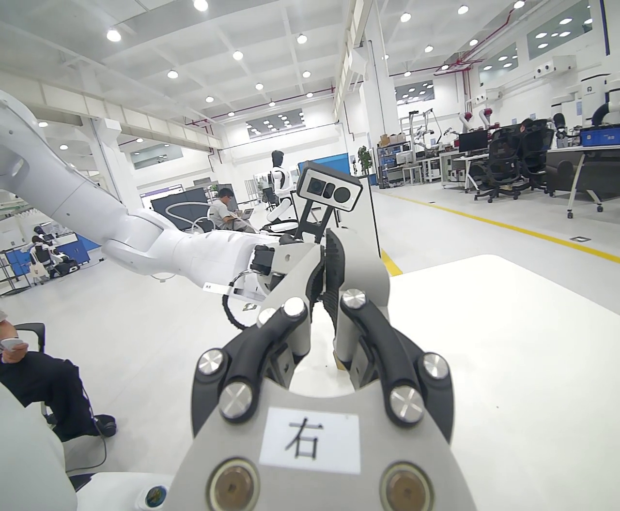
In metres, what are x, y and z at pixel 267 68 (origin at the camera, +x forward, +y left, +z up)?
(4.919, 1.037, 3.782)

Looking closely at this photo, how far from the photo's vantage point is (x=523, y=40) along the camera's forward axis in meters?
4.59

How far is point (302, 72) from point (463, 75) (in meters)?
4.24

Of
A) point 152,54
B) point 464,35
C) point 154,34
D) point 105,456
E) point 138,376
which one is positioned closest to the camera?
point 105,456

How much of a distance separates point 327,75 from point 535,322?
6933 millimetres

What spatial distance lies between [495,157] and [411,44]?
3.60m

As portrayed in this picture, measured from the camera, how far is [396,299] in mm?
488

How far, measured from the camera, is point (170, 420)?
1.04 m

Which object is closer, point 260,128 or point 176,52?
point 176,52

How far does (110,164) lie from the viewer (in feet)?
13.68

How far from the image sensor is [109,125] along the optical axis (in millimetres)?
4105

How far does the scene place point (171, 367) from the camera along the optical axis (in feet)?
4.66

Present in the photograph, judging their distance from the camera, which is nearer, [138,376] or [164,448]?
[164,448]

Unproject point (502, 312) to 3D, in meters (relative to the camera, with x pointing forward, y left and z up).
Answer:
(0.370, -0.309, -0.117)

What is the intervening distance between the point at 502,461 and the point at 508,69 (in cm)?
789.5

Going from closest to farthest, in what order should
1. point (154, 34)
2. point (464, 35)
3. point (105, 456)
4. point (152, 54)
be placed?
1. point (105, 456)
2. point (154, 34)
3. point (152, 54)
4. point (464, 35)

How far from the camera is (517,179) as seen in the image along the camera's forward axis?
3.31 m

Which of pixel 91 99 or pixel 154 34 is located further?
pixel 91 99

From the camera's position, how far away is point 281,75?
5277 mm

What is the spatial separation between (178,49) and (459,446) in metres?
5.46

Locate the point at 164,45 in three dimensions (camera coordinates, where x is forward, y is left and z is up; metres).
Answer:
(3.467, 2.452, 3.185)

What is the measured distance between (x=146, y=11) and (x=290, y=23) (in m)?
2.21

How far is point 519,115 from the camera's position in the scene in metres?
5.08
